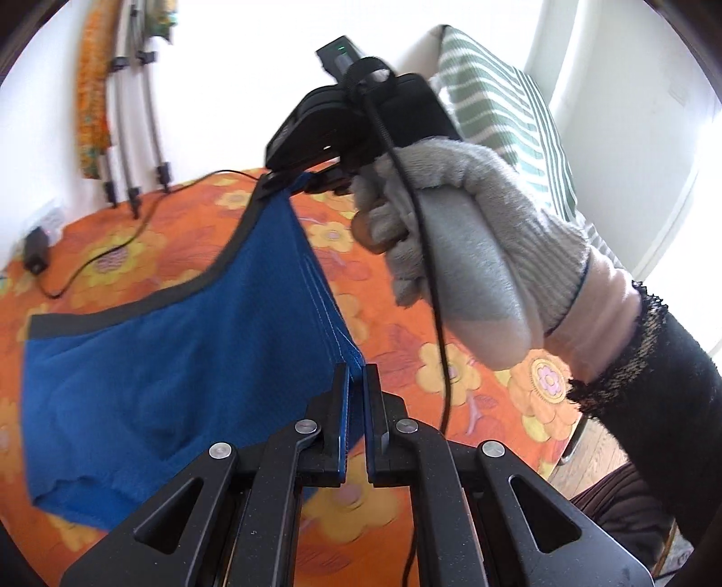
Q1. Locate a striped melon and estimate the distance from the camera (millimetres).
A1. I don't see a striped melon.

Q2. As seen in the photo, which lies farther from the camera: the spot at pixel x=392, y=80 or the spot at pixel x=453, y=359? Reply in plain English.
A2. The spot at pixel x=453, y=359 is farther.

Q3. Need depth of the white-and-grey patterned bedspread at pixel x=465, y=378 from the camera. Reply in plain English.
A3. I don't see any white-and-grey patterned bedspread in this image.

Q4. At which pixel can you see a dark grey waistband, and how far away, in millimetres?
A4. x=135, y=307, 215 millimeters

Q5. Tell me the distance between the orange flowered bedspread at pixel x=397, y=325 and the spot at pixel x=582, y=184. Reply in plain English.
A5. Roughly 1017 millimeters in a straight line.

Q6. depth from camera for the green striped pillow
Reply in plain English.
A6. 434 millimeters or so.

